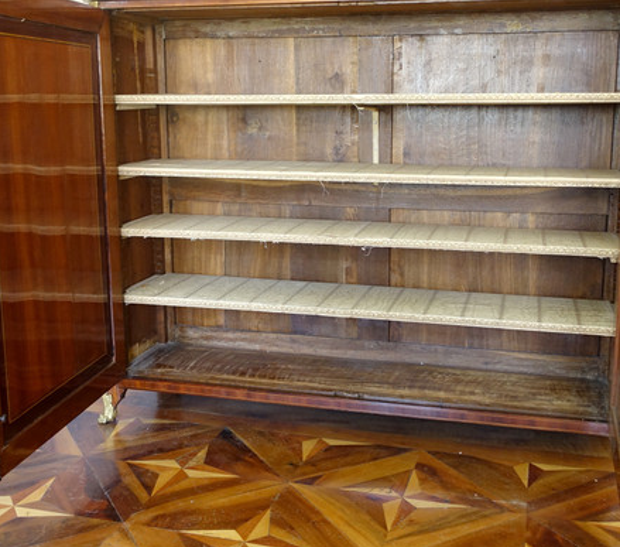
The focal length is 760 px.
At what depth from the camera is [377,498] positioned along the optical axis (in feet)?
5.92

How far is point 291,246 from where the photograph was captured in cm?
234

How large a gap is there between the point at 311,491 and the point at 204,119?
114cm

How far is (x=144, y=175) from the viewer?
2.20 meters

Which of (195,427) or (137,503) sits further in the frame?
(195,427)

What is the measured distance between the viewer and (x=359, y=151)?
2.19 meters

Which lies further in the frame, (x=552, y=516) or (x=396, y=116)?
(x=396, y=116)

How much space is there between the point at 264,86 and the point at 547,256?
95 cm

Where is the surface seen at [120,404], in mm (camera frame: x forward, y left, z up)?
(2374, 585, -406)

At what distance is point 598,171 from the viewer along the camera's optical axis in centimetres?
193

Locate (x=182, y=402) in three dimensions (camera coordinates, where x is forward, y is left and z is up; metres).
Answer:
(2.38, 0.39, -0.40)

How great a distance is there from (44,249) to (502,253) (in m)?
1.23

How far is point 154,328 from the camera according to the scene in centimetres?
242

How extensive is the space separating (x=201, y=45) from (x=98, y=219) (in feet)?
2.12

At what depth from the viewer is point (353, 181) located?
6.82 feet

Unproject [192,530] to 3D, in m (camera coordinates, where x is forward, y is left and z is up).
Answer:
(1.68, 0.26, -0.56)

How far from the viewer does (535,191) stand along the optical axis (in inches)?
81.6

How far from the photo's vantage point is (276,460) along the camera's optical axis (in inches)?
78.7

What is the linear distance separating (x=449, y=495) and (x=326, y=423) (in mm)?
508

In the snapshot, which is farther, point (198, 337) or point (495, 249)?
point (198, 337)

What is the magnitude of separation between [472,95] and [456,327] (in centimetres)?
73
